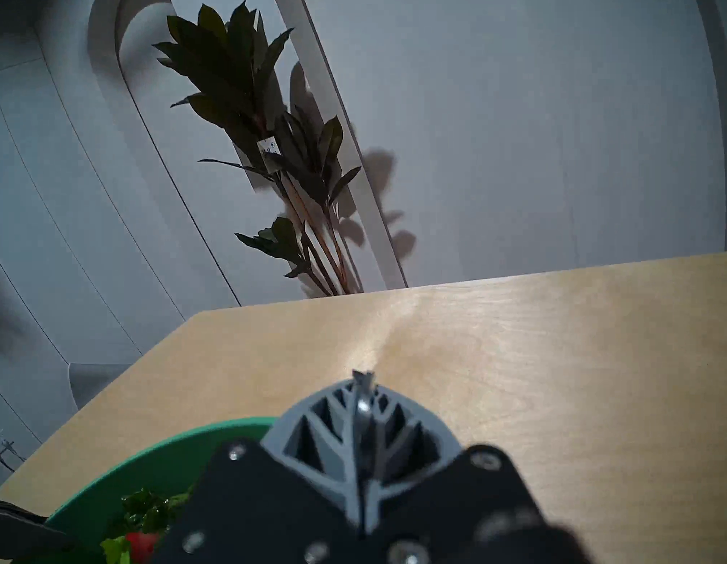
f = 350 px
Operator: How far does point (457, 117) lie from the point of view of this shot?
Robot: Roughly 1.3 meters from the viewpoint.
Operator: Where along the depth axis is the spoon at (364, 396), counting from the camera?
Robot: Estimated at 0.1 meters.
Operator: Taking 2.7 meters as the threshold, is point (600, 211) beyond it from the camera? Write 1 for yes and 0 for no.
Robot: 0
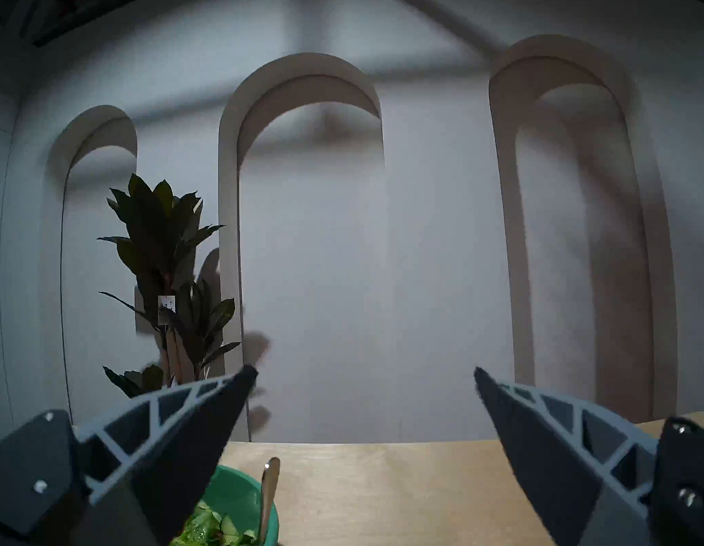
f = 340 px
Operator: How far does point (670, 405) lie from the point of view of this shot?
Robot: Roughly 1.2 meters from the viewpoint.
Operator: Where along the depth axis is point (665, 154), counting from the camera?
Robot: Estimated at 1.3 meters.
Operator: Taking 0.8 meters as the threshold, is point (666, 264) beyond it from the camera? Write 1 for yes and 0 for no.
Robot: 1
